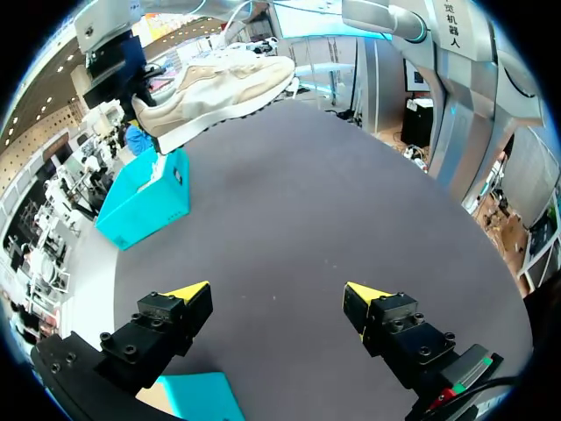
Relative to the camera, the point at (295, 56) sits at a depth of 3602 mm.
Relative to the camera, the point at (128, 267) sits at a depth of 404 mm.
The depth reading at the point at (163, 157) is 529 mm.
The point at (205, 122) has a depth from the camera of 258 mm.
